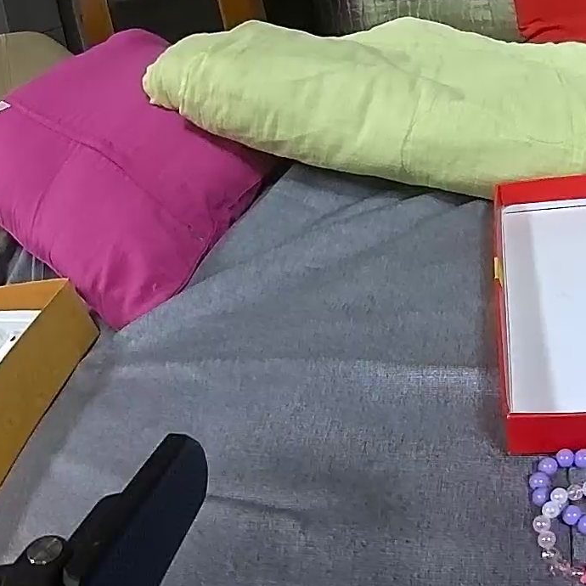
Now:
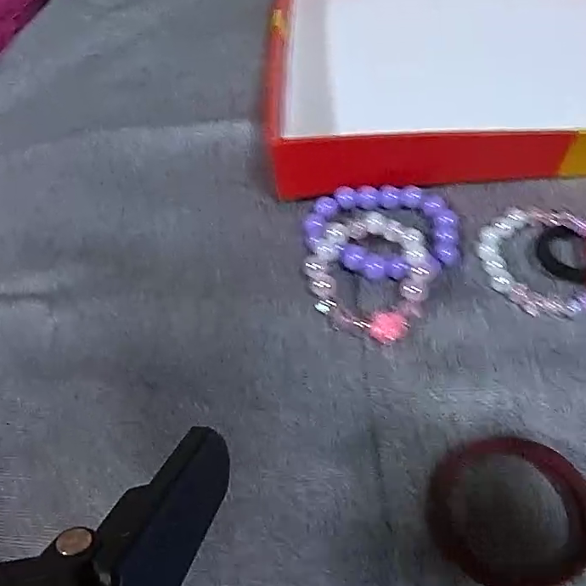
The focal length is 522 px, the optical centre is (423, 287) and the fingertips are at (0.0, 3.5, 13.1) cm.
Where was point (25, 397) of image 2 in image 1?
out of view
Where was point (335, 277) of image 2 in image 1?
[555, 531]
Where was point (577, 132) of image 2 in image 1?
out of view
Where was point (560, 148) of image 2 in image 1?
out of view
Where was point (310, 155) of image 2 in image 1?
[538, 425]
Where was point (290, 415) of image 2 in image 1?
out of view
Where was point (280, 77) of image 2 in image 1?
[504, 335]
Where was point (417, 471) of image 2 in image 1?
out of view
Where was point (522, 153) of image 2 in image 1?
out of view
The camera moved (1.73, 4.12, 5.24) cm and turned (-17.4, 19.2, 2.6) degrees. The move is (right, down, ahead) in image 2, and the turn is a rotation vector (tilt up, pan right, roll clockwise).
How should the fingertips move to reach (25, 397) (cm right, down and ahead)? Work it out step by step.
Match in image 1: out of view, so can't triangulate
Depth ≈ 14.9 cm
Right of the camera ≈ -14.8 cm
Down from the camera ≈ 4.1 cm
Offset = (right, down, depth) - fingertips = (-14.8, 4.1, 14.9) - (0.0, 3.5, 13.1) = (-14.8, 0.6, 1.8) cm
Between the fingers? no
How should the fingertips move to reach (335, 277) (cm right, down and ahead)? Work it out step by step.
Match in image 1: (555, 531)
Lens distortion: too large to triangulate
Depth ≈ 19.1 cm
Right of the camera = (x - centre x) * depth / focal length = (335 - 423) * 19.1 / 522 = -3.2 cm
Down from the camera = (y - centre y) * depth / focal length = (277 - 287) * 19.1 / 522 = -0.4 cm
Offset = (right, down, depth) - fingertips = (-3.2, -0.4, 19.1) - (0.0, 3.5, 13.1) = (-3.2, -3.9, 6.0) cm
Between the fingers? no
